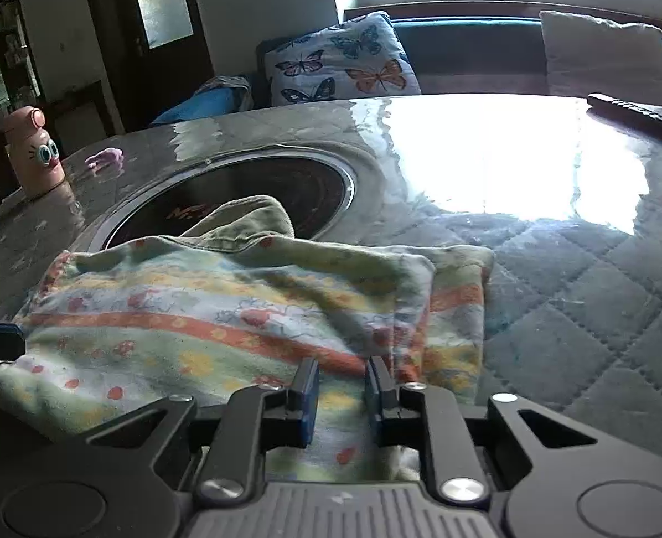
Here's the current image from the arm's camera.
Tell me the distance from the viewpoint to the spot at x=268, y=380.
Looks like 0.166 meters.
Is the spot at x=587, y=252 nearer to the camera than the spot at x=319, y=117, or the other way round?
The spot at x=587, y=252 is nearer.
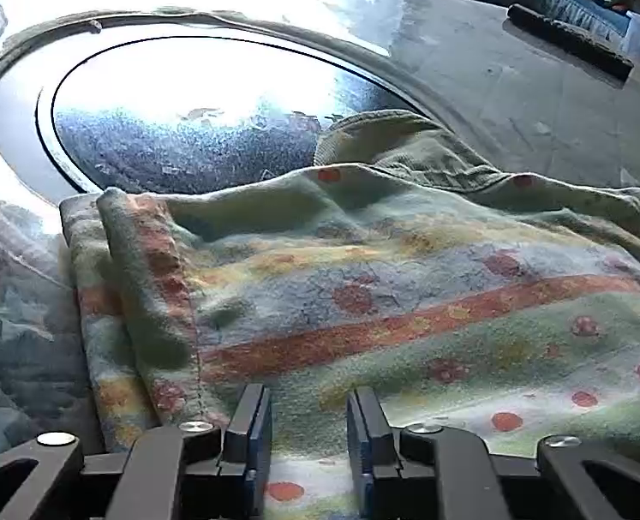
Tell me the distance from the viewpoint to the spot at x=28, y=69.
Looks like 0.318 meters.
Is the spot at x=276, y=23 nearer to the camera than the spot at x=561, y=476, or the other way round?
The spot at x=561, y=476 is nearer.
